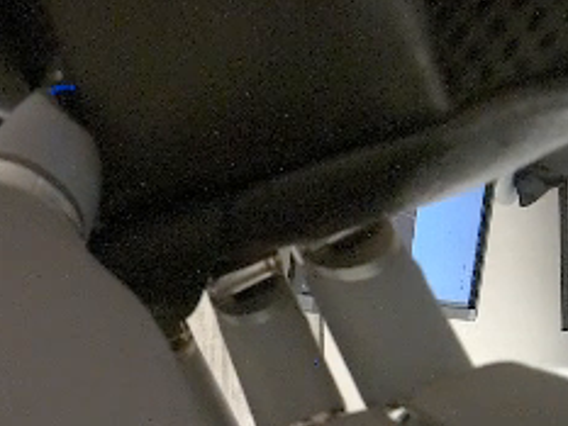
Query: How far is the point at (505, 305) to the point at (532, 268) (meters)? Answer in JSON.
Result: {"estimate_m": 0.13}
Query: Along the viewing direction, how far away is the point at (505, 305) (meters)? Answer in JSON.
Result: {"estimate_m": 2.12}
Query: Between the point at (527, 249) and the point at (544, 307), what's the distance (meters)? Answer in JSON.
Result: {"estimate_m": 0.18}
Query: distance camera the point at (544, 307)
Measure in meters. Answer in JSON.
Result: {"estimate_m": 2.08}
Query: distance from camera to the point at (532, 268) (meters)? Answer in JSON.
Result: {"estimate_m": 2.12}
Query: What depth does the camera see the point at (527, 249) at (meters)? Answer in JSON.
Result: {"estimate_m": 2.13}
